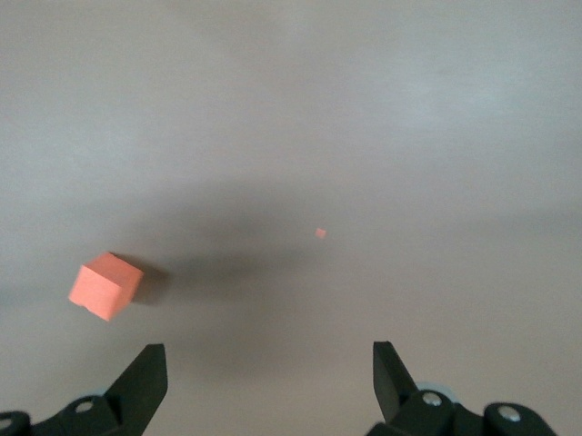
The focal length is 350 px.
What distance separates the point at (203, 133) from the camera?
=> Approx. 49.8 cm
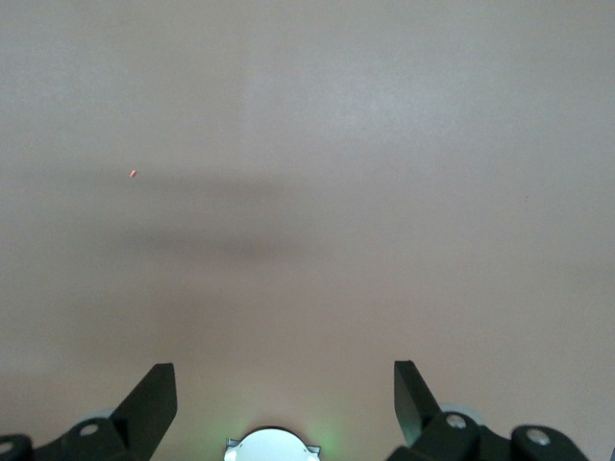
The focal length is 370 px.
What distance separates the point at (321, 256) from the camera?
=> Approx. 64.8 cm
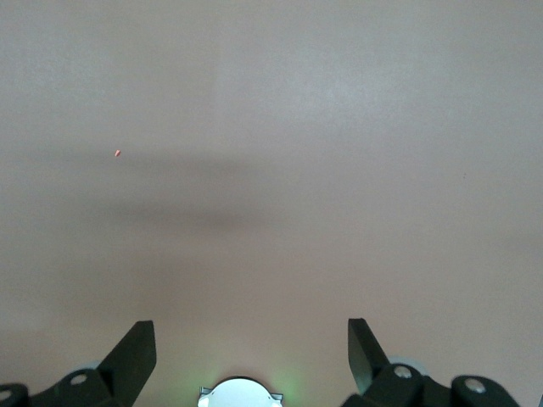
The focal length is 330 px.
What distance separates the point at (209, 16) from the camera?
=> Approx. 55.3 cm
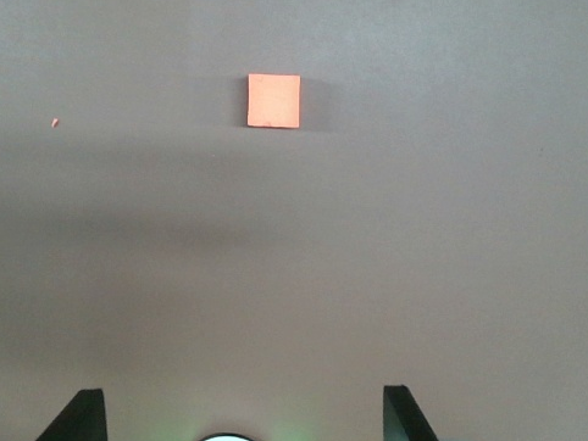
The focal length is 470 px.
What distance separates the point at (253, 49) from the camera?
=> Approx. 60.5 cm
